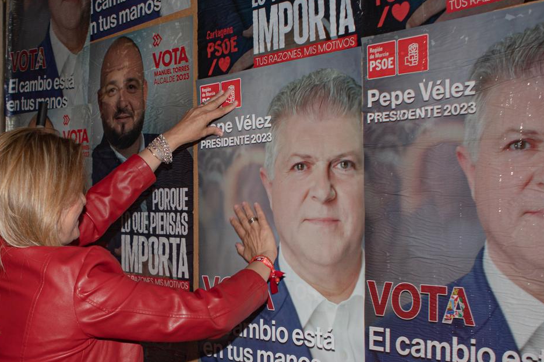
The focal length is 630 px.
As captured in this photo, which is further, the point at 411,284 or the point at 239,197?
the point at 239,197

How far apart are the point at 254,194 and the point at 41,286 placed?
77cm

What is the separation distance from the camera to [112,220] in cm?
201

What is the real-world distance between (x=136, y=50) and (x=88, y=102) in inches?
12.9

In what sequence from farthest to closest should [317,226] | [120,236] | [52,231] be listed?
[120,236] → [317,226] → [52,231]

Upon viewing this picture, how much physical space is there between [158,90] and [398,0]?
913 mm

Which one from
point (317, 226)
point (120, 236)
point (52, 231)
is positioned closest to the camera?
point (52, 231)

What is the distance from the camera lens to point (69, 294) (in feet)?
4.78

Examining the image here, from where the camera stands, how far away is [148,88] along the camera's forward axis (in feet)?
7.59

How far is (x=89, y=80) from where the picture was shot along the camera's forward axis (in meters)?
2.51

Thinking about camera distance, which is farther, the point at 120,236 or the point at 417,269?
the point at 120,236

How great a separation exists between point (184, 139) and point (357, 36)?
0.61 m

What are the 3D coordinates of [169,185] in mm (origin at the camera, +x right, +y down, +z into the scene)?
(-364, 18, 2235)

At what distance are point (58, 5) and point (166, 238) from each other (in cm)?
116

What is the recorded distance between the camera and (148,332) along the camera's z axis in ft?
4.84

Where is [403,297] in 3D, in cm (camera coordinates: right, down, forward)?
(33, 30, 170)

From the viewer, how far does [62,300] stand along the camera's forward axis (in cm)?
146

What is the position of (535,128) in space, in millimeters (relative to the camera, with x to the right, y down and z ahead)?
(562, -109, 1531)

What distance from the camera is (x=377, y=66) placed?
176 cm

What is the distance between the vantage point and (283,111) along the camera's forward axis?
194 cm

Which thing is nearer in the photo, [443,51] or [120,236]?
[443,51]

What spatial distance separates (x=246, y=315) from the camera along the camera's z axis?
5.17ft

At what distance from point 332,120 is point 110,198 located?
73 centimetres
